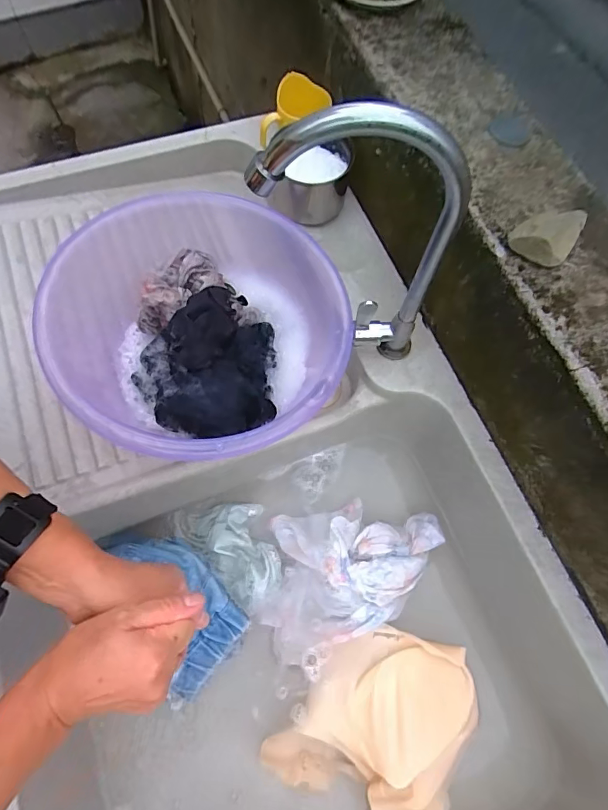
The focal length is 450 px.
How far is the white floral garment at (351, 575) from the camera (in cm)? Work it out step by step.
Opposite edges: (274, 539), (444, 539)
Actual size: about 21.9 cm
Apparent size = 444 - 274 = 170 px
Distance from the camera = focal length * actual size / apparent size = 450 * 21.9 / 170 = 58.0 cm
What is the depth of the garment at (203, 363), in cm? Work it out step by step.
Opposite edges: (210, 285), (210, 439)
Actual size: about 16.7 cm
Apparent size = 439 - 285 = 154 px
Distance from the camera = focal length * actual size / apparent size = 450 * 16.7 / 154 = 48.8 cm
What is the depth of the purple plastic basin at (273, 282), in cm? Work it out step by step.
Opposite edges: (32, 326), (354, 326)
Actual size: about 37.5 cm
Apparent size = 354 - 32 = 322 px
Distance from the camera = focal length * actual size / apparent size = 450 * 37.5 / 322 = 52.4 cm
